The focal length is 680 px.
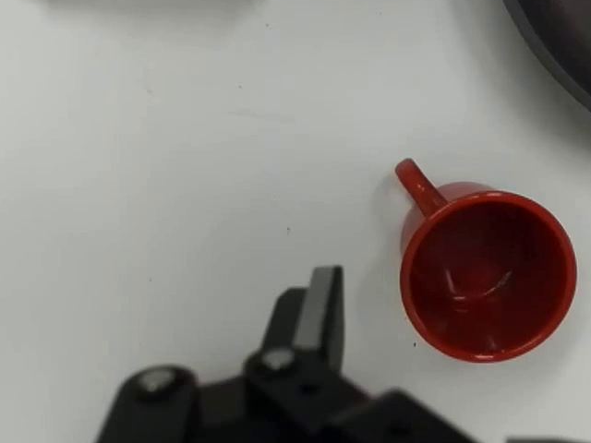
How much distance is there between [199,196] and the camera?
42.3cm

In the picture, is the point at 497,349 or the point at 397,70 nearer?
the point at 497,349

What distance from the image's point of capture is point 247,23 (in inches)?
15.84

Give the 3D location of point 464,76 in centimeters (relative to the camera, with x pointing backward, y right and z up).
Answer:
(-39.4, 10.1, 8.7)

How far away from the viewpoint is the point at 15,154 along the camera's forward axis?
43.2 centimetres

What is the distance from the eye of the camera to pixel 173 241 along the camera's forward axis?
1.412 feet

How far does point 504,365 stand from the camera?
42.9 cm

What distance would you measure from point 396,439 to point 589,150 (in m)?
0.354

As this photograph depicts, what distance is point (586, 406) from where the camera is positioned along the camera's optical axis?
1.414ft

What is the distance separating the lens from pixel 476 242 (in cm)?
40.6

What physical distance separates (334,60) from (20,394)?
28.9 centimetres

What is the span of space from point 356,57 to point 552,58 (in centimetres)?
11.7

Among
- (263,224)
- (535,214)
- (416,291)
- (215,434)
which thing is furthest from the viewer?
(263,224)

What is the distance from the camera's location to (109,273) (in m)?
0.439

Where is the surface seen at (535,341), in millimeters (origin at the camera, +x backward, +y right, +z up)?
(-344, 126, -64)

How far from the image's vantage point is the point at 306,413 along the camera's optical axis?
103 mm

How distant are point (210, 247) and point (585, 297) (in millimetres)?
240

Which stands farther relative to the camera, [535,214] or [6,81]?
[6,81]

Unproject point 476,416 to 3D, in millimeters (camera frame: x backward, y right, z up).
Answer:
(-439, 120, -130)

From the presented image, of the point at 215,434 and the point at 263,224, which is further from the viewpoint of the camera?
the point at 263,224

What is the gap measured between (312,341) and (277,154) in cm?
29.6

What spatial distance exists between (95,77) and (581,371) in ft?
1.162

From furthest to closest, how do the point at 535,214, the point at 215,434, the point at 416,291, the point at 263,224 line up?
the point at 263,224 > the point at 416,291 > the point at 535,214 > the point at 215,434
